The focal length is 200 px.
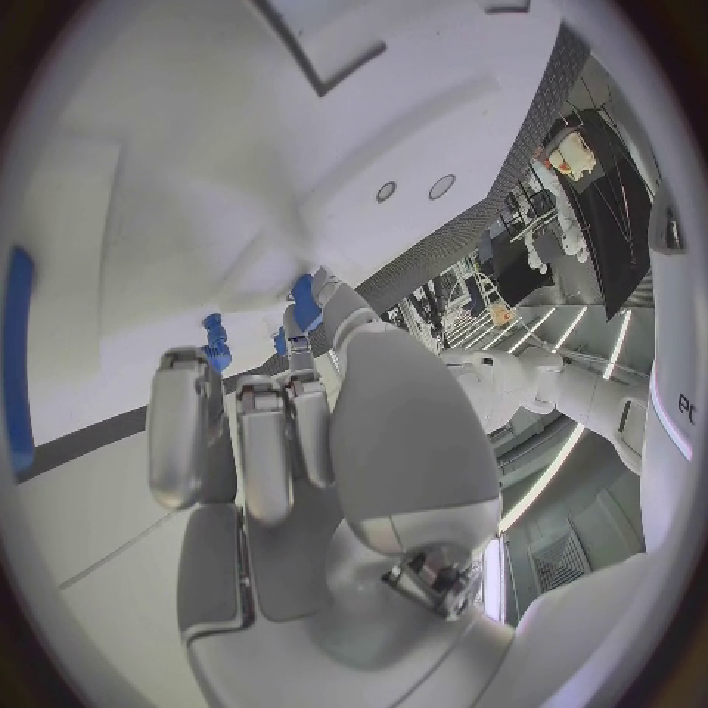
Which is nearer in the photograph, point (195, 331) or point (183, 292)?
point (183, 292)

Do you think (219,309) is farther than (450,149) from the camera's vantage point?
Yes

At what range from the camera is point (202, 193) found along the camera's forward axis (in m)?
0.05

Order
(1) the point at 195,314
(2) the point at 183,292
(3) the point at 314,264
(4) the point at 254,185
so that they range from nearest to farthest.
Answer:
(4) the point at 254,185 → (2) the point at 183,292 → (1) the point at 195,314 → (3) the point at 314,264

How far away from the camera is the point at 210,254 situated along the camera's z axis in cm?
7.4

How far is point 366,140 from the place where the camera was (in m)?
0.06

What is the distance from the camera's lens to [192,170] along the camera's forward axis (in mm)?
39

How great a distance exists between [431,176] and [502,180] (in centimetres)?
16.4

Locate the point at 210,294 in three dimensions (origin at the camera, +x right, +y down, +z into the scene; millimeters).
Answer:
(-79, -28, 97)

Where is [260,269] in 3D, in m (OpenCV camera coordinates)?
(-0.051, -0.040, 0.107)

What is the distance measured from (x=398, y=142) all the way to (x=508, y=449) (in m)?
4.26

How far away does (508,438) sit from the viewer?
9.513 ft

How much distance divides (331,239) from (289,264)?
0.03m

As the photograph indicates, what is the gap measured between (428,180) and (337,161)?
0.07 meters

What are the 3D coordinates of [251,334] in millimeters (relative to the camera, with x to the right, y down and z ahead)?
(-96, -16, 187)

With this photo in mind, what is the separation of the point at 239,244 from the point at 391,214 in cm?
9.6

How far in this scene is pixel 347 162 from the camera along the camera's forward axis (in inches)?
2.77

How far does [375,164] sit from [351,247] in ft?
0.21

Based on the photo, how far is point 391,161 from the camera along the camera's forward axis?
0.245 feet

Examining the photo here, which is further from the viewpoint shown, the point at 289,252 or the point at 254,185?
the point at 289,252

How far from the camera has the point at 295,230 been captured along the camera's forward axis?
94 mm

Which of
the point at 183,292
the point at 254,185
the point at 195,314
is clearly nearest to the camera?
the point at 254,185

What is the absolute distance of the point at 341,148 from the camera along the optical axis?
0.06m
